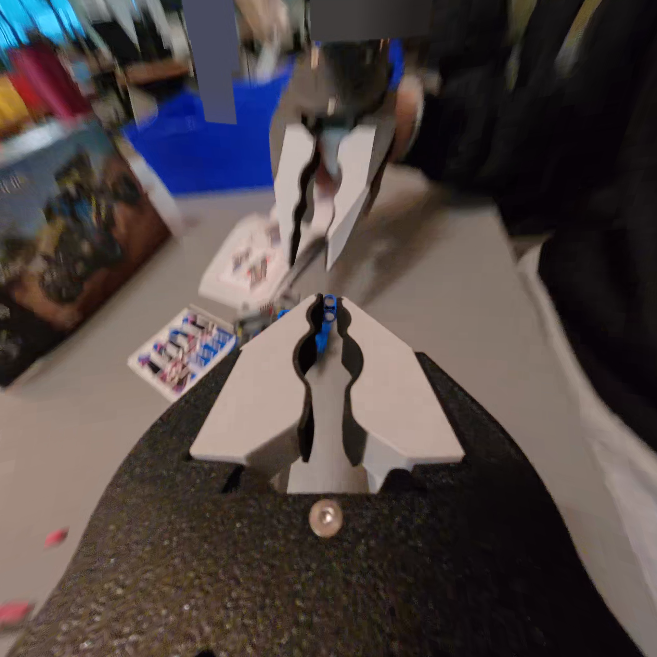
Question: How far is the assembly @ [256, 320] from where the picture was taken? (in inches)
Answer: 8.7 in

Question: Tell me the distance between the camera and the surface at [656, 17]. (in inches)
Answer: 8.5 in

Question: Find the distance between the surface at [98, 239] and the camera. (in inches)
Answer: 12.4 in

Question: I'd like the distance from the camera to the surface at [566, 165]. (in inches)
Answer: 11.6 in

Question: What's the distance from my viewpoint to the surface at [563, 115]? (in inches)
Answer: 10.7 in

